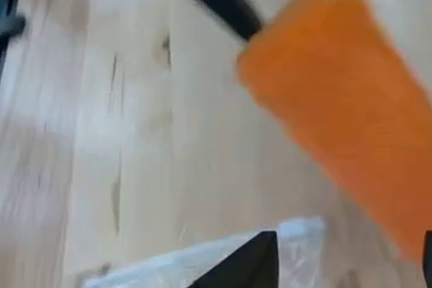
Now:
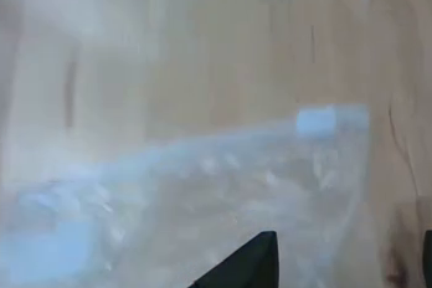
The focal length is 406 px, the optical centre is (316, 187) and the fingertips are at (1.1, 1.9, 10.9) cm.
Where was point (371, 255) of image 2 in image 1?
out of view
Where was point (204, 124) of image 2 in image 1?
[217, 228]
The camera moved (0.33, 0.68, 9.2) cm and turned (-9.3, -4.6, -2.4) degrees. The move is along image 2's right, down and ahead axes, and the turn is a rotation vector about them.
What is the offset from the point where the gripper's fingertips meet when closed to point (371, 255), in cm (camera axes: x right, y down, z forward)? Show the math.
In image 1: out of view, so can't triangulate
Estimated depth ≈ 12.1 cm
Right of the camera = (x - centre x) × depth / focal length = (371 - 316) × 12.1 / 406 = 1.6 cm
Down from the camera = (y - centre y) × depth / focal length = (255 - 187) × 12.1 / 406 = 2.0 cm
From the fingertips = (right, down, depth) - fingertips = (1.6, 2.0, 12.1) - (1.1, 1.9, 10.9) = (0.5, 0.1, 1.2) cm
If I closed now, would that point be between the fingertips? maybe
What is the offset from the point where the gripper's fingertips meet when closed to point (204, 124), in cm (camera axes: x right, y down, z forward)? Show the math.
In image 1: (217, 228)
Lens distortion: small
With the camera's turn undone = (217, 228) rotated by (9.3, 4.6, 2.4) degrees = (251, 158)
Shift in x = 251 - 204 = 47 px
Pixels from centre = 251 - 316 = -65 px
Depth = (focal length × move right - pixels from centre × move ahead) / shift = (406 × 0.33 - (-65) × 9.2) / 47 = (133.98 - (-598)) / 47 = 731.98 / 47 = 15.6 cm
Right of the camera = (x - centre x) × depth / focal length = (204 - 316) × 15.6 / 406 = -4.3 cm
Down from the camera = (y - centre y) × depth / focal length = (124 - 187) × 15.6 / 406 = -2.4 cm
From the fingertips = (right, down, depth) - fingertips = (-4.3, -2.4, 15.6) - (1.1, 1.9, 10.9) = (-5.4, -4.3, 4.7) cm
If I closed now, would that point be between the fingertips? no
